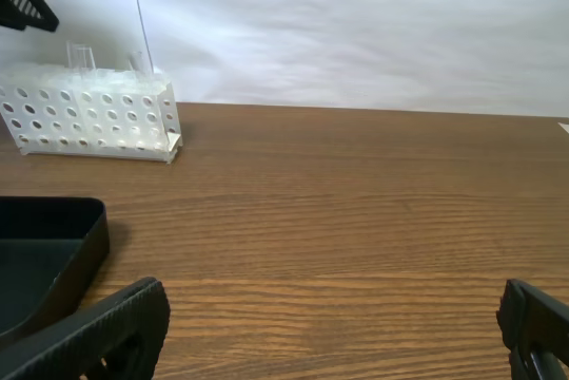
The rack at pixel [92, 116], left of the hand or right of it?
left
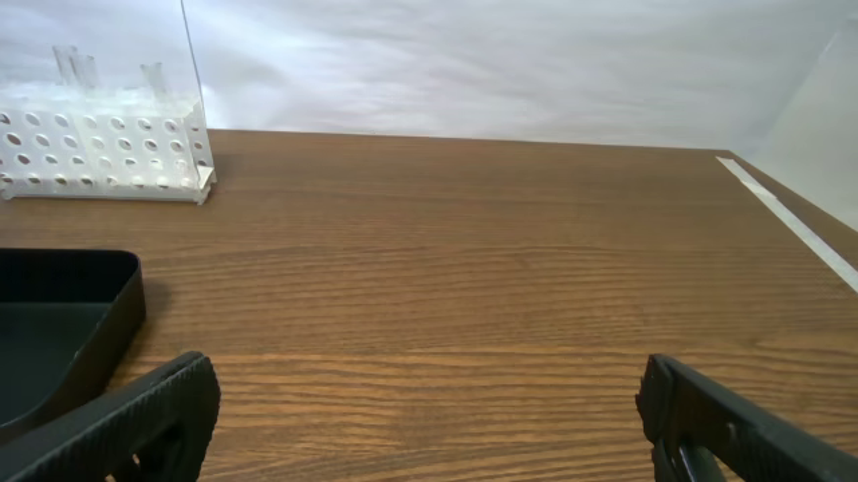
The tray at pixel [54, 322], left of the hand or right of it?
left
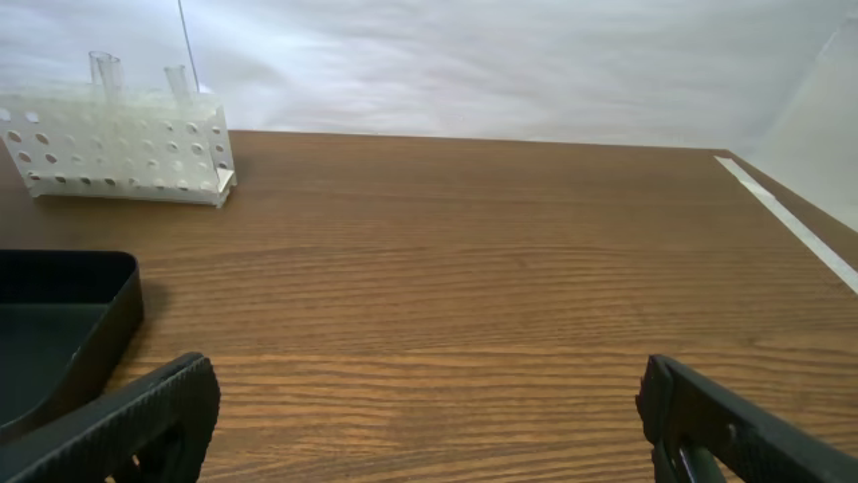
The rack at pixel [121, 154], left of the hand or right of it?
left
